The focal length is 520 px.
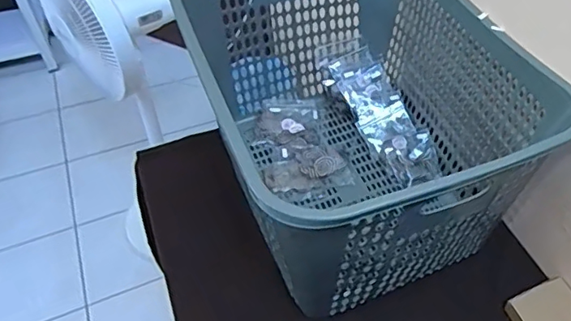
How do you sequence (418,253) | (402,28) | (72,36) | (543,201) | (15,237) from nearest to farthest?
(418,253) → (543,201) → (402,28) → (72,36) → (15,237)

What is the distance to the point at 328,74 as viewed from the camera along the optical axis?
107.1cm

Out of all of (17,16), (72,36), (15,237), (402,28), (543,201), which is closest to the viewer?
(543,201)

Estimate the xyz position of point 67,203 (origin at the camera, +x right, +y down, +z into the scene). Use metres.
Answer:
(-0.745, 0.143, 2.037)

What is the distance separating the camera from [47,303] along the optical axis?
1.76 meters

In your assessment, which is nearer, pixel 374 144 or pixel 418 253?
pixel 418 253

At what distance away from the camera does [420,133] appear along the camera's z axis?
96.7 cm

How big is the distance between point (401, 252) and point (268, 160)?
0.40m

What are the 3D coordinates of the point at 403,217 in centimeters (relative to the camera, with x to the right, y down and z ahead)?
(13.1, 6.3, 56.6)

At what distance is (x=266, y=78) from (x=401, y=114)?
0.28 metres

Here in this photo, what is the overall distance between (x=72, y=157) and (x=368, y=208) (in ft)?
6.16

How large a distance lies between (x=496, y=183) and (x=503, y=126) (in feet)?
0.71

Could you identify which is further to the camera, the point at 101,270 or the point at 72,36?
the point at 101,270

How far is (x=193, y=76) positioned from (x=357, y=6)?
1.48 meters

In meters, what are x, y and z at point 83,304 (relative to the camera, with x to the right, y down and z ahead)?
(-0.581, 0.420, 1.738)

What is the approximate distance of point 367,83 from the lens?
1.02 meters

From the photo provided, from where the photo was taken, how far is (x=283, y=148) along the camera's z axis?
39.09 inches

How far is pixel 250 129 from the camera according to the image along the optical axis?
106.1 centimetres

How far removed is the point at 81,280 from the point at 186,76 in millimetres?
960

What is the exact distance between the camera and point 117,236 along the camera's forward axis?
1.87 metres

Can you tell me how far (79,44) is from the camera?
48.28 inches

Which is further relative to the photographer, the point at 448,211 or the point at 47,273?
the point at 47,273

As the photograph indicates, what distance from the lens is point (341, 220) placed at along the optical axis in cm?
51.2
